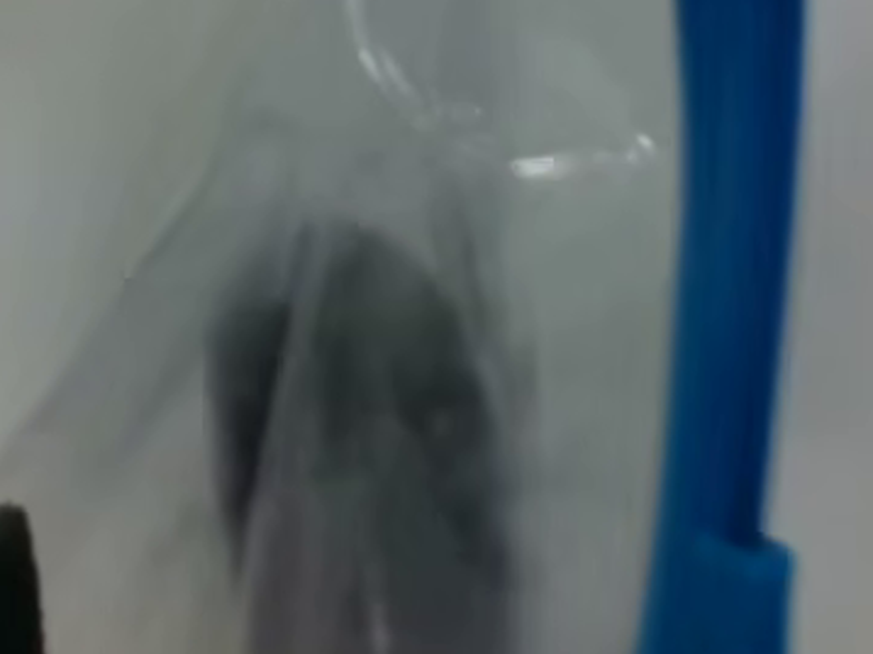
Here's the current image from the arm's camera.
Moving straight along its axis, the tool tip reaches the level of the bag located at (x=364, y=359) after 11.4 cm.
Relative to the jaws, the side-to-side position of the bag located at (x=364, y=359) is 1.7 cm to the left.
